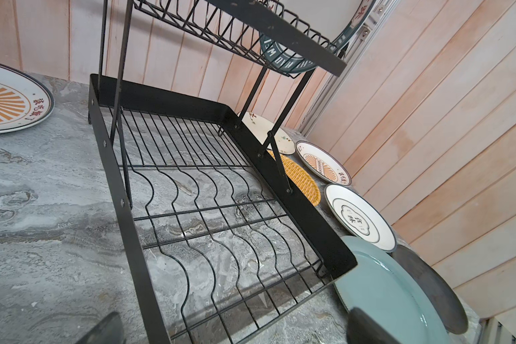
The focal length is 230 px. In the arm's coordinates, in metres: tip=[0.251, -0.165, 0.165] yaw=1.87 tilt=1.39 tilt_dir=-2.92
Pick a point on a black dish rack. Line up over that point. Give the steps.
Black dish rack: at (233, 249)
Going straight down, the gripper lands: below the picture
Offset right in the picture ≈ 0.066 m
Offset up in the picture ≈ 0.171 m
Picture right, in the arm's axes = (cos(yaw), sin(yaw)) = (cos(1.87), sin(1.87)) = (-0.295, 0.956)
Picture up, in the arm's axes = (-sin(yaw), cos(yaw)) = (-0.956, -0.295)
Move = offset right × picture right + offset up × picture up = 0.066 × (-0.295, 0.956) + 0.171 × (-0.956, -0.295) = (-0.183, 0.013) m
Goal = tip + move = (0.251, -0.165) + (-0.183, 0.013) = (0.068, -0.152) m
Distance to move = √((-0.183)² + 0.013²) = 0.183 m
Already lined up (within 0.02 m)? 0.183 ≥ 0.02, so no
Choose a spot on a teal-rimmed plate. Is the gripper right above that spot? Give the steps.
Teal-rimmed plate: at (378, 288)
Going straight down, the gripper lands: below the picture
Offset right in the picture ≈ 0.347 m
Offset up in the picture ≈ 0.174 m
Picture right, in the arm's axes = (cos(yaw), sin(yaw)) = (cos(1.87), sin(1.87)) = (-0.295, 0.956)
Picture up, in the arm's axes = (-sin(yaw), cos(yaw)) = (-0.956, -0.295)
Move = offset right × picture right + offset up × picture up = 0.347 × (-0.295, 0.956) + 0.174 × (-0.956, -0.295) = (-0.269, 0.280) m
Goal = tip + move = (0.251, -0.165) + (-0.269, 0.280) = (-0.018, 0.115) m
Distance to move = √((-0.269)² + 0.280²) = 0.388 m
Lined up (within 0.02 m)? 0.388 ≥ 0.02, so no
